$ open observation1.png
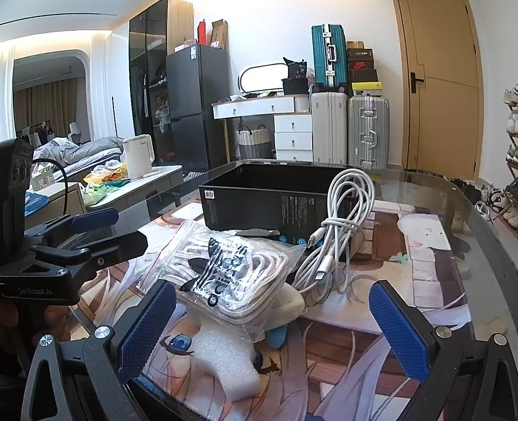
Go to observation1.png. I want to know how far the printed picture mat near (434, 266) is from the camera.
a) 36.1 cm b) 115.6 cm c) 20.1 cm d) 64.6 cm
c)
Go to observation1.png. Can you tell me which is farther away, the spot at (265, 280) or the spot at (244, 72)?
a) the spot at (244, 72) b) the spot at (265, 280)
a)
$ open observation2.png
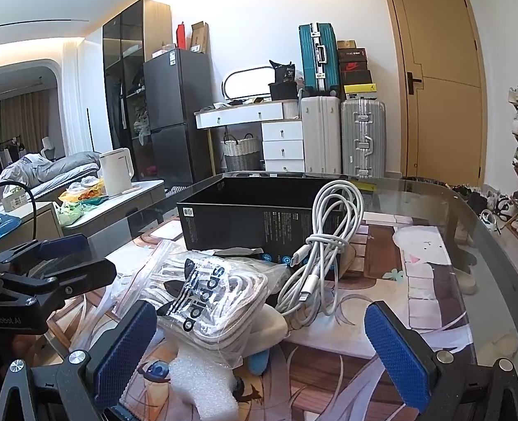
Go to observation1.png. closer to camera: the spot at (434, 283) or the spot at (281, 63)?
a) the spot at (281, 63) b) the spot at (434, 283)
b)
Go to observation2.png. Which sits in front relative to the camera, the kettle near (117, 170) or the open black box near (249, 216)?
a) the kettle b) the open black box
b)
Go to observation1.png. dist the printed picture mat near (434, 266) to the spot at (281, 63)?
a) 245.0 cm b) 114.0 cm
a)
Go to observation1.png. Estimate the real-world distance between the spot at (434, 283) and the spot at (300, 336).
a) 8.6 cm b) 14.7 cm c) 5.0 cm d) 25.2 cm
b)
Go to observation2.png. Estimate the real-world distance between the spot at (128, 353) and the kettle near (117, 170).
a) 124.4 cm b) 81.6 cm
a)
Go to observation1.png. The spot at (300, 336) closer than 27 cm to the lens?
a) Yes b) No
a)
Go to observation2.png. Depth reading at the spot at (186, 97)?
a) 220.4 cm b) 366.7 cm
a)
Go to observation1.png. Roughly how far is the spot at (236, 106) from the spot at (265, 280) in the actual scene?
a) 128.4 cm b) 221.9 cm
b)
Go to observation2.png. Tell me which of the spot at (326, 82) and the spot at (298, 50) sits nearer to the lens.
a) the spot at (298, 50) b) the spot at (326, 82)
b)
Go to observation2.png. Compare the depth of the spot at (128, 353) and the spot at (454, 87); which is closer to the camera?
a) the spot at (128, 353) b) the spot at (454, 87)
a)
